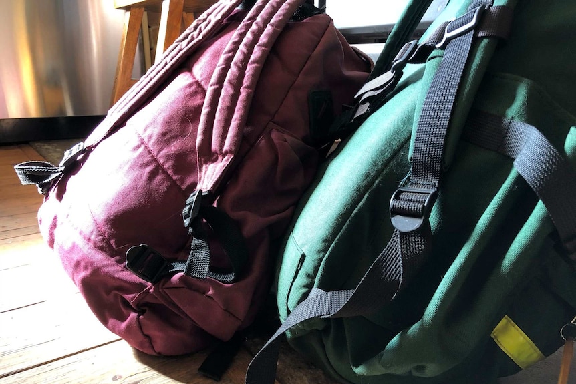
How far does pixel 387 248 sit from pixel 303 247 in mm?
100

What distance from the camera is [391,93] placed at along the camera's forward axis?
459 mm

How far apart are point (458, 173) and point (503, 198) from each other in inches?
1.6

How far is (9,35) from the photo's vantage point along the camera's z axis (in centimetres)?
142

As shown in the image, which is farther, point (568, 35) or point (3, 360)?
point (3, 360)

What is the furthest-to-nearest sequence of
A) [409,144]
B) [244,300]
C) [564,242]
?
[244,300] > [409,144] > [564,242]

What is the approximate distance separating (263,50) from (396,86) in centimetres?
16

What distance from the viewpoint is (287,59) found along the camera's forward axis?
51 centimetres

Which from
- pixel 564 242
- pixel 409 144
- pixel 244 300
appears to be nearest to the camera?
pixel 564 242

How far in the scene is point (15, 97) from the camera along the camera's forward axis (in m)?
1.46

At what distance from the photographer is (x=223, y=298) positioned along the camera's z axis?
464 millimetres

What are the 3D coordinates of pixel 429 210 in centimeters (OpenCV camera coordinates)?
(11, 1, 33)

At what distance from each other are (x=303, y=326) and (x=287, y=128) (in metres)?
0.22

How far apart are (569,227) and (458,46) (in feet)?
0.53

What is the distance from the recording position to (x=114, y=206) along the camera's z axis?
1.59ft

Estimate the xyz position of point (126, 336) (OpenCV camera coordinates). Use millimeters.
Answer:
(-180, 162, 483)

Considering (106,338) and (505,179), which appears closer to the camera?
(505,179)

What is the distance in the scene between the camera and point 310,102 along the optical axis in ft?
1.67

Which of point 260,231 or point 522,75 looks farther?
point 260,231

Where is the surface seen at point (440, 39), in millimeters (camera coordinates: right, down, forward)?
(135, -135, 383)

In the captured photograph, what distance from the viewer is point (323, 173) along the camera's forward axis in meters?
0.49

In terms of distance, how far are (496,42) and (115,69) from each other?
1.59 m

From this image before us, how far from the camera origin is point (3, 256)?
716 mm
